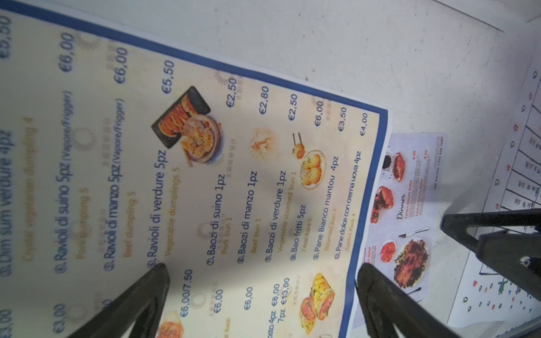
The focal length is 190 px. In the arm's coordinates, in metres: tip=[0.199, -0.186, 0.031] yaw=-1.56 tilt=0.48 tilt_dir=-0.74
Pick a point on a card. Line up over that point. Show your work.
Card: pixel (409, 210)
Spot straight below the gripper: (256, 254)
Error right in the picture ≈ 0.127 m
Error up in the picture ≈ 0.010 m
Picture right, in the arm's axes = (cos(yaw), sin(yaw)) = (cos(-1.56), sin(-1.56)) = (0.011, -1.000)
Picture up, in the arm's axes = (-sin(yaw), cos(yaw)) = (1.000, 0.011)
Move = error right × picture right + error up × picture up = 0.127 × (0.011, -1.000) + 0.010 × (1.000, 0.011) = (0.011, -0.127) m
Target = tip + move = (0.199, -0.186) + (0.011, -0.127) = (0.210, -0.313) m
Distance to move = √(0.011² + (-0.127)²) = 0.127 m
Lined up to begin with (within 0.02 m)? 0.127 ≥ 0.02, so no
